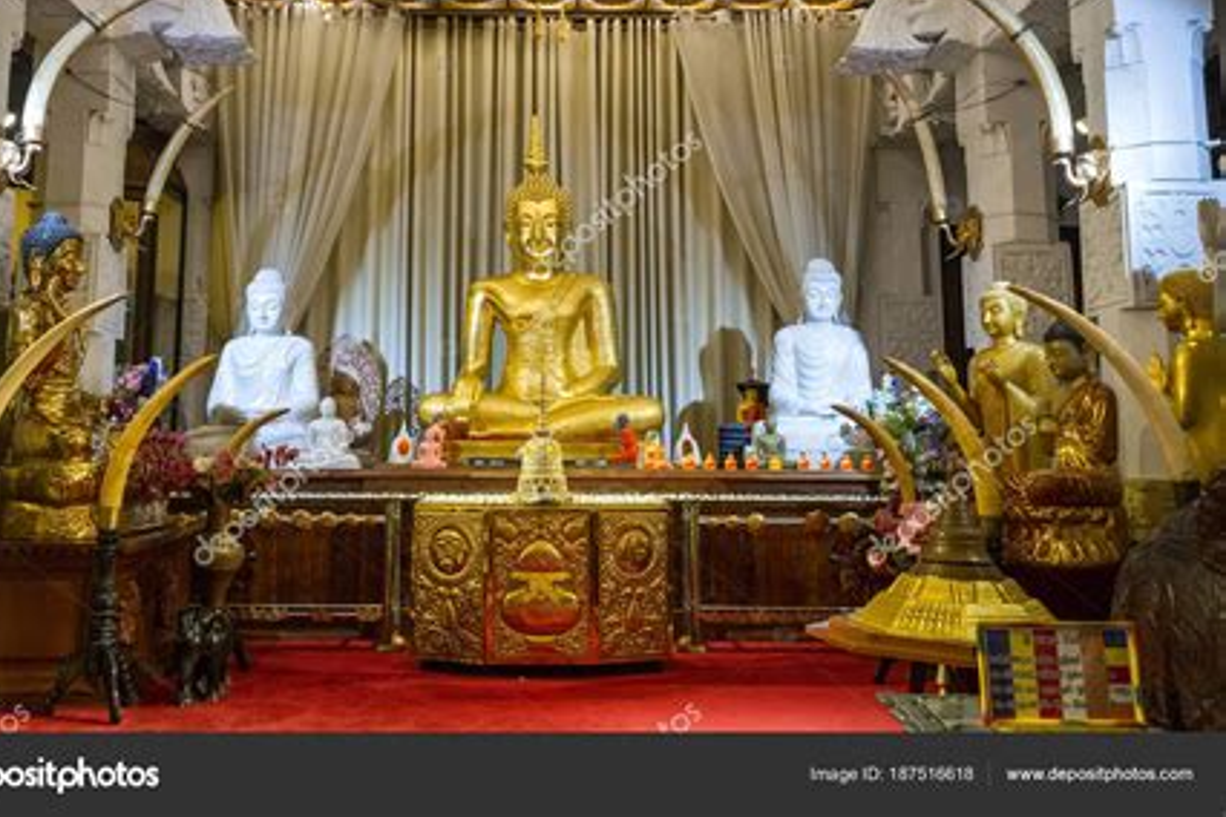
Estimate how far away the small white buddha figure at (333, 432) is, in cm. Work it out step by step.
Edges: (328, 396), (328, 470)
Real size ≈ 35.6 cm
Size in pixels = 470 - 396 = 74 px
Focal length ≈ 1110 px
Distance = focal length * real size / size in pixels = 1110 * 35.6 / 74 = 534.0 cm
